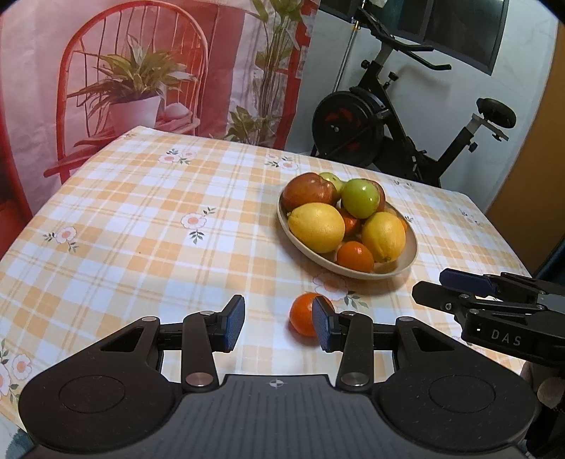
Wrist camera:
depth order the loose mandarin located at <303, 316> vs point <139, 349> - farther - The loose mandarin located at <303, 316>
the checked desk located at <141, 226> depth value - 29 centimetres
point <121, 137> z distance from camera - 46 centimetres
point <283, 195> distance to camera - 33 centimetres
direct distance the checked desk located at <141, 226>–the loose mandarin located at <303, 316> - 21 centimetres
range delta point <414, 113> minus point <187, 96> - 65 centimetres
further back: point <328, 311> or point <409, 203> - Point <409, 203>
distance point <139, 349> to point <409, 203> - 50 centimetres
